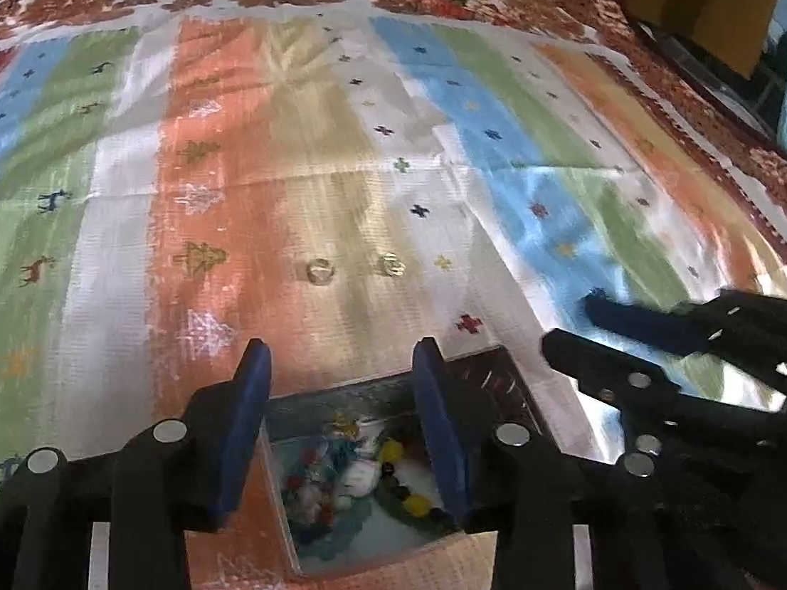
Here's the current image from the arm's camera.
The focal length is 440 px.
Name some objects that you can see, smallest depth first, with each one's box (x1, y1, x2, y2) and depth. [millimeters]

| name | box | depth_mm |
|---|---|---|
| yellow and black bracelet | [374, 438, 458, 536] | 209 |
| small metal ring | [306, 258, 336, 286] | 331 |
| small metal ring | [379, 253, 406, 277] | 345 |

